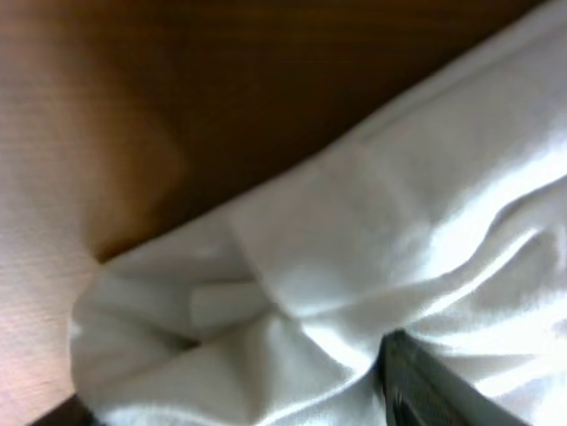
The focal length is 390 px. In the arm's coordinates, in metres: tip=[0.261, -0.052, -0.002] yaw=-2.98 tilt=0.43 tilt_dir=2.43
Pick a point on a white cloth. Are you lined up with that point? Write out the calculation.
White cloth: pixel (460, 230)
Going straight down, the gripper lands at: (275, 349)
Error right in the image ≈ 0.038 m
Error up in the image ≈ 0.034 m
Image right, in the arm's axes = (cos(yaw), sin(yaw)) = (cos(-2.98), sin(-2.98)) = (-0.987, -0.161)
Image up, in the arm's axes = (-sin(yaw), cos(yaw)) = (0.161, -0.987)
Move = error right · image right + error up · image up = 0.038 · (-0.987, -0.161) + 0.034 · (0.161, -0.987) = (-0.032, -0.040) m
New position = tip + move = (0.261, -0.052) + (-0.032, -0.040) = (0.229, -0.092) m
Distance to move = √((-0.032)² + (-0.040)²) = 0.051 m
Lined up (within 0.02 m)? 0.051 ≥ 0.02, so no
